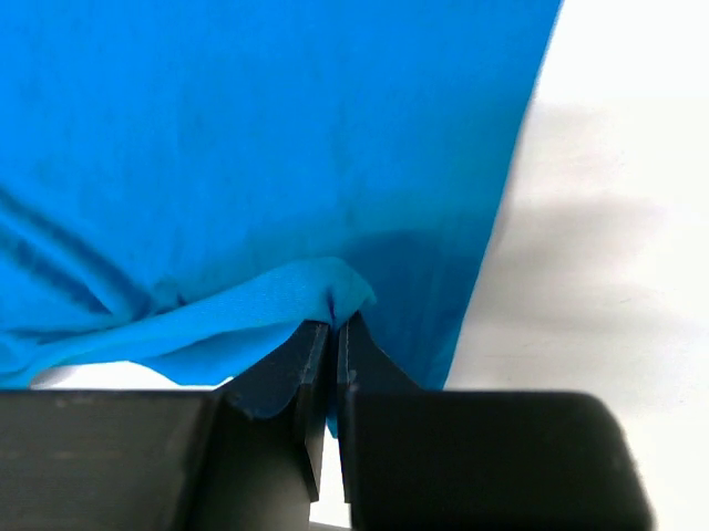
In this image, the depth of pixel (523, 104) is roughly 16 centimetres.
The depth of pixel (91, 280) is 26 centimetres.
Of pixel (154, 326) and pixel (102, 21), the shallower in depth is pixel (102, 21).
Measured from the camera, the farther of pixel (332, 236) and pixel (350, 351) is pixel (332, 236).
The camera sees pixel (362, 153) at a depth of 19 centimetres.
